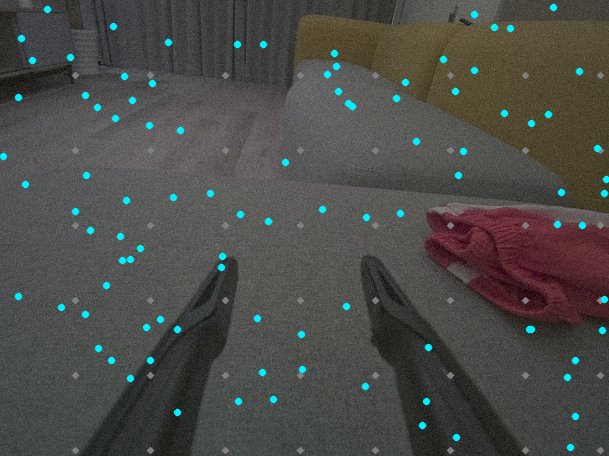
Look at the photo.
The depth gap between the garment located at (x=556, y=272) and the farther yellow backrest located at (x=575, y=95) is 0.529 metres.
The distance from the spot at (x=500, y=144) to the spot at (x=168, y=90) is 2.524 metres.
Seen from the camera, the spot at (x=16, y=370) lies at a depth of 0.142 metres.
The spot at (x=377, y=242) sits 0.270 metres from the camera.
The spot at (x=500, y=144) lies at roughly 0.779 metres from the camera.
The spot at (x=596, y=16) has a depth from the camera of 1.020 metres.
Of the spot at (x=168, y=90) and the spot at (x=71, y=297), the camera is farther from the spot at (x=168, y=90).
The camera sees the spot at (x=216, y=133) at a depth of 1.701 metres.
